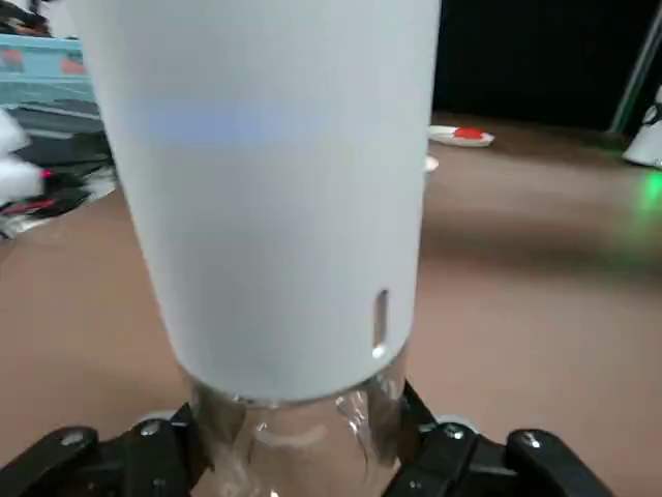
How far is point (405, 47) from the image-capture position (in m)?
0.065

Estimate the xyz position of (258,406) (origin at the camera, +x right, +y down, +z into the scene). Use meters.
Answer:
(-0.017, 0.035, 0.093)

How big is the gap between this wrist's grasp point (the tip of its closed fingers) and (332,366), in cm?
7.5

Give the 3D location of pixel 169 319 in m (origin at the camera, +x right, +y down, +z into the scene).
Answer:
(-0.037, 0.015, 0.090)

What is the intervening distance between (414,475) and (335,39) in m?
0.079

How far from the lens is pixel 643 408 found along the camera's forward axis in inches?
10.19

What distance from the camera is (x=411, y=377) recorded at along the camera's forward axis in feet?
0.879

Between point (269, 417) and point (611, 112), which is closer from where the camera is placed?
point (269, 417)

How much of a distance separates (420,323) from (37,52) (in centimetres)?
99.0

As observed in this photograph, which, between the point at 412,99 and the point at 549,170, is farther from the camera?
the point at 549,170

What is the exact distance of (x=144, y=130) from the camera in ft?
0.214

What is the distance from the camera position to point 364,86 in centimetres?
6.3

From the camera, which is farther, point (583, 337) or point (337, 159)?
point (583, 337)

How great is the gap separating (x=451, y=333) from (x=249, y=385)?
0.253 m

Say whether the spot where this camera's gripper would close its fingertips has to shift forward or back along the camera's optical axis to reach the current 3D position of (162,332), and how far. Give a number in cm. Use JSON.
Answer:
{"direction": "forward", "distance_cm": 12.9}

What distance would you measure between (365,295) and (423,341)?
0.236 metres

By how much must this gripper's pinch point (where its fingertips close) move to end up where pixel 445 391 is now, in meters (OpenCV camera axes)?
(0.081, 0.038, 0.102)

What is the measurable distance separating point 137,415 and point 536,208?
59.6 centimetres

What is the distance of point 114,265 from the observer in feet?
1.178

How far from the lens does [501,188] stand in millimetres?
689

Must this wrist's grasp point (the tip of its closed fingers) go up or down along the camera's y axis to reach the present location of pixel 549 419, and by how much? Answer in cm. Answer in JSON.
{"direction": "down", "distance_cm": 5.1}

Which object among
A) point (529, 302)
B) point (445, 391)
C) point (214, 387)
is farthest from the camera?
point (529, 302)

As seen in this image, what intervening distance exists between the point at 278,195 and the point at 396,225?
26mm

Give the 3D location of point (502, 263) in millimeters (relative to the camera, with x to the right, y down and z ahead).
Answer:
(183, 10, 432)

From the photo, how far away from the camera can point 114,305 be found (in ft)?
1.006

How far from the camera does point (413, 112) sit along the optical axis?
72 mm

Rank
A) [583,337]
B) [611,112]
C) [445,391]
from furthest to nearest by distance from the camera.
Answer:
1. [611,112]
2. [583,337]
3. [445,391]
